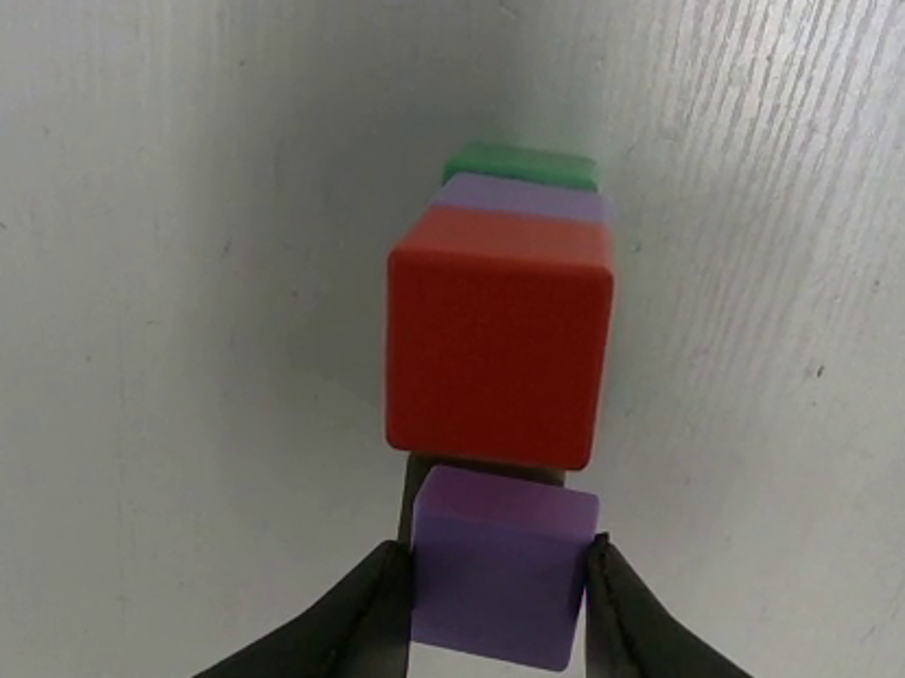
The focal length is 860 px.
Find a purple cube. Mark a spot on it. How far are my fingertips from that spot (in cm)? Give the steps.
Where the fingertips would meet: pixel (499, 559), depth ≈ 14.9 cm
Purple cube: pixel (503, 569), depth ≈ 14.4 cm
Ahead = object depth - fingertip depth = 14.4 - 14.9 = -0.5 cm
Right of the fingertips ≈ 0.1 cm
Down from the fingertips ≈ 0.1 cm
Total distance = √(ahead² + right² + down²) = √((-0.5)² + 0.1² + 0.1²) = 0.5 cm
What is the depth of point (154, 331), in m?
0.214
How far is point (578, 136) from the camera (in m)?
0.186
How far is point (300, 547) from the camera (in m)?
0.242
